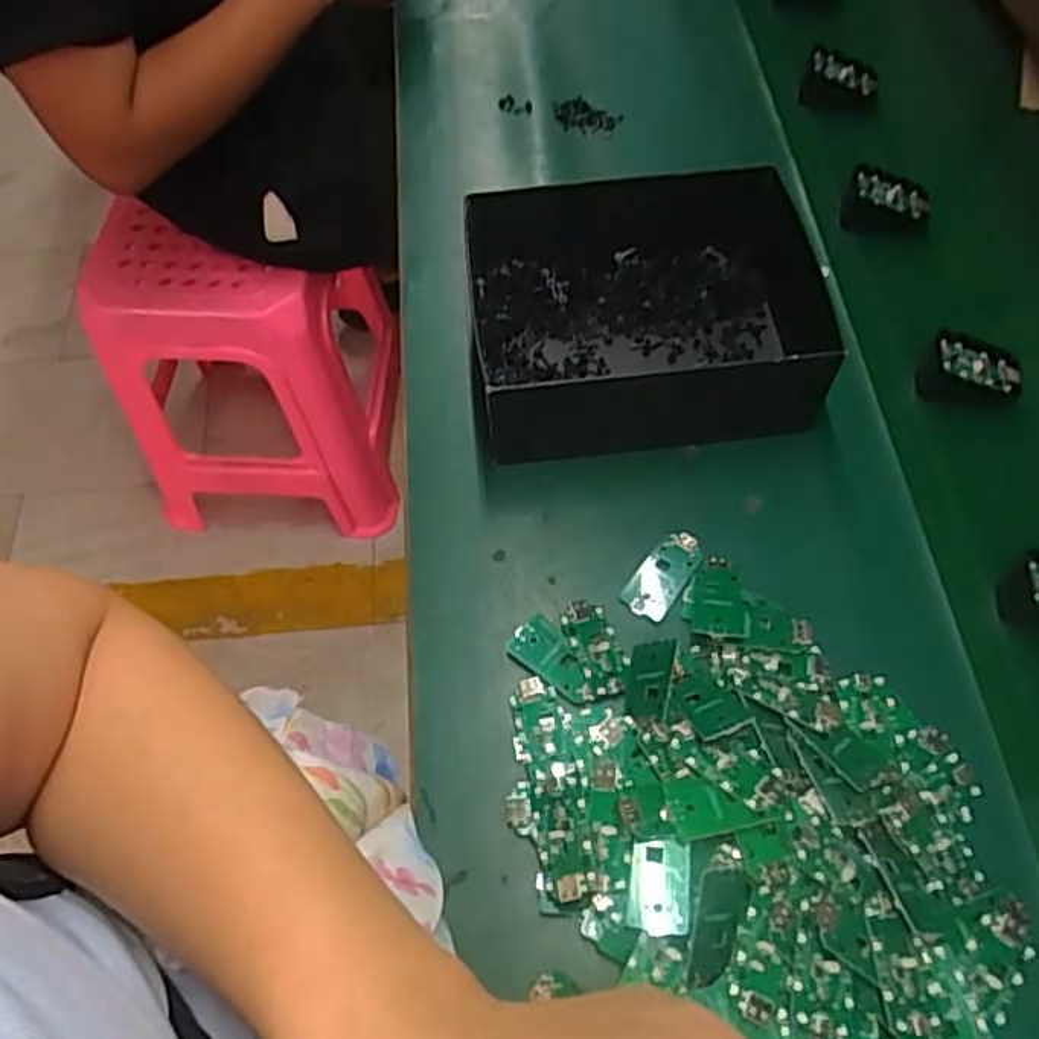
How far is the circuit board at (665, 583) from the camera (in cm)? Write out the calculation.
Edges: (692, 535), (636, 616)
Real span ≈ 6.5 cm
Span in the image = sqrt((692 - 636)^2 + (616 - 535)^2) = 98 px
Focal length ≈ 870 px
Depth = focal length * real span / span in the image = 870 * 6.5 / 98 = 57.7 cm
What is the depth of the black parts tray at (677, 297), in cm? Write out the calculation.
Edges: (472, 332), (829, 293)
Real span ≈ 26.4 cm
Span in the image = sqrt((829 - 472)^2 + (332 - 293)^2) = 359 px
Depth = focal length * real span / span in the image = 870 * 26.4 / 359 = 64.0 cm
